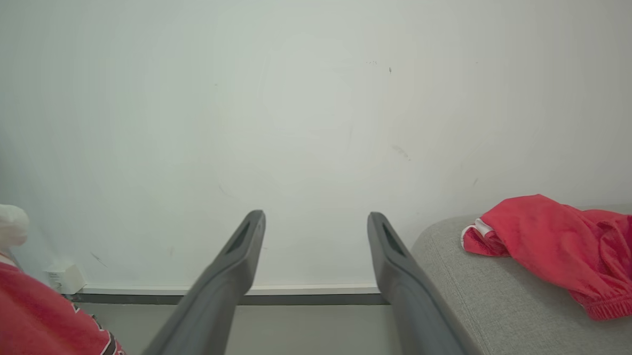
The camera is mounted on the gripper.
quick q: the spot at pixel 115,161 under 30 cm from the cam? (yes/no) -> No.
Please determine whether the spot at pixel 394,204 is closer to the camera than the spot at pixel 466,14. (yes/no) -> No.
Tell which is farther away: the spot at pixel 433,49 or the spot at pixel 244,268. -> The spot at pixel 433,49 sits farther back.
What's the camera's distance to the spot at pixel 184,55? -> It's roughly 55.6 cm from the lens.
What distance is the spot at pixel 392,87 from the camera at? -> The spot at pixel 392,87 sits about 52.9 cm away.
